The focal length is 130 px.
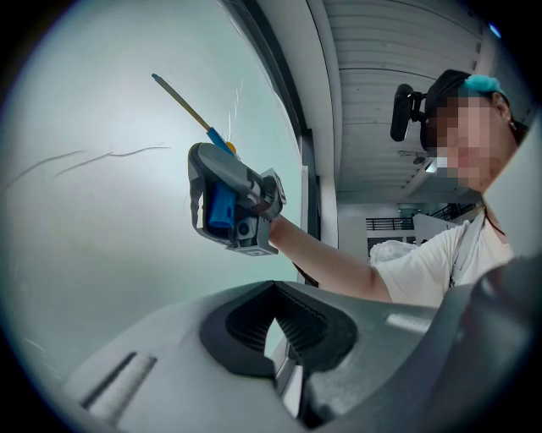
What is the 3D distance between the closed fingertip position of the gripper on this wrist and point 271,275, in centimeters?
37.4

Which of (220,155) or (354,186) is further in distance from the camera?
(354,186)

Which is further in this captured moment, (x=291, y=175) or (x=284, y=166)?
(x=291, y=175)

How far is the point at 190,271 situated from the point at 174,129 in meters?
0.215

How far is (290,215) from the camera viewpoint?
2.327 feet

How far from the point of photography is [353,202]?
129.29 inches

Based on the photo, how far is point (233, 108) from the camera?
25.4 cm

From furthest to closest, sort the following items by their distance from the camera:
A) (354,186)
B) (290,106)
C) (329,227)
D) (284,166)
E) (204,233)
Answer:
(354,186) → (329,227) → (290,106) → (284,166) → (204,233)

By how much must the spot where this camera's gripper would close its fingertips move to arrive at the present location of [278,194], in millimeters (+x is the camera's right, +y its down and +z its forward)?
(0, -88, 84)

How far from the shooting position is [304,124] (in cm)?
118.5

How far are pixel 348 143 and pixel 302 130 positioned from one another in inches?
34.54

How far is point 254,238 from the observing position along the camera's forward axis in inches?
6.45

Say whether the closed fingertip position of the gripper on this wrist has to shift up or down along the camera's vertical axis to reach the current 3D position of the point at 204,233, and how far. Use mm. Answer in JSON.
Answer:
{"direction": "up", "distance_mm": 32}

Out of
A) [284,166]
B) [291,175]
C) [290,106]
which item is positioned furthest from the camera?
[290,106]

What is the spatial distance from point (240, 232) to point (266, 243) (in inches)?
1.58

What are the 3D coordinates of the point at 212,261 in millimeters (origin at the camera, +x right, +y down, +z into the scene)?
(-108, 82, 208)

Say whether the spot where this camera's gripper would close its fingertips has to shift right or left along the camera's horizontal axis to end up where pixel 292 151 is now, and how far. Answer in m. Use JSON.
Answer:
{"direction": "right", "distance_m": 0.126}

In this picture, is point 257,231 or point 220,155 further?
point 257,231

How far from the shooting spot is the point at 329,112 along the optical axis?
3.279 feet

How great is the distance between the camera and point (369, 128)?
124.7cm

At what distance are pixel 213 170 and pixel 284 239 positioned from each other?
0.170 meters

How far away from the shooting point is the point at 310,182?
1.066m

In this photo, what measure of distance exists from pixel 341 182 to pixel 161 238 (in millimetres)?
3012

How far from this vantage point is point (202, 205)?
0.448ft

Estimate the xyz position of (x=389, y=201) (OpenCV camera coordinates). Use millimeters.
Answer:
(3382, -424, 2895)

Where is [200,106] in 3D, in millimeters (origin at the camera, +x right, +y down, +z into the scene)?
(-132, -202, 170)

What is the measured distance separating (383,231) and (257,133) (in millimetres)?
8357
